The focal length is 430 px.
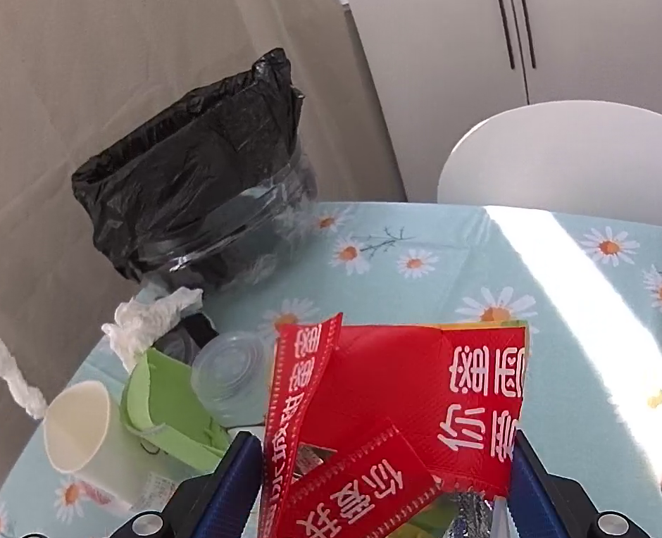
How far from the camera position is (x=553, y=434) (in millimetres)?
226

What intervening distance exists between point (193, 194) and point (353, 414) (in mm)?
280

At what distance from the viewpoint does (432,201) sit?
1.577 metres

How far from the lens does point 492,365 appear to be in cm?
10.5

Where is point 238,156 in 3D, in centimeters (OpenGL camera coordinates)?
(-7.8, 9.5, -35.2)

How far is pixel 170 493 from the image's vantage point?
26.6 cm

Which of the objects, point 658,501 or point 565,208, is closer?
point 658,501

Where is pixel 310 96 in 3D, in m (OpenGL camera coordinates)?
(-0.061, 0.469, -1.107)

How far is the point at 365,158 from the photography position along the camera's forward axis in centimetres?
140.1

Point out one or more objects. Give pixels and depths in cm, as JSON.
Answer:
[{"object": "torn red snack bag", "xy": [397, 467], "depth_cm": 10.0}, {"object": "white chair", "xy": [594, 157], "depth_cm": 39.7}, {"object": "paper cup", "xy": [84, 436], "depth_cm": 24.5}]

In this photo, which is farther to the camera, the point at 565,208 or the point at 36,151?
the point at 36,151

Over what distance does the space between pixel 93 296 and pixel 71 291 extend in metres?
0.045

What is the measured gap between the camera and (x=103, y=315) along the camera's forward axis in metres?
0.704

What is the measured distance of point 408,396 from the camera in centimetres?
11.2

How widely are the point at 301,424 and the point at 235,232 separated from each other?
302 mm

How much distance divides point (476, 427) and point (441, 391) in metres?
0.014

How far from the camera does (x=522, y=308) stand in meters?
0.310
